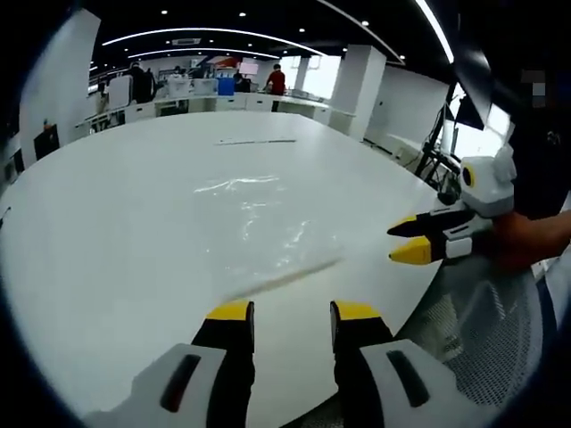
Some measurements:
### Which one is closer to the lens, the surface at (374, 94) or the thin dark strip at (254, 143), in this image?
The thin dark strip at (254, 143) is closest.

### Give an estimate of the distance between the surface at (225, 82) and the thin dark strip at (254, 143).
227.7 cm

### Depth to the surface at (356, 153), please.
It's 71.3 cm away.

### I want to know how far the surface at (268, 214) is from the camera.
That's 30.1 cm.

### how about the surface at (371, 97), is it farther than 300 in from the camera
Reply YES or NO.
NO

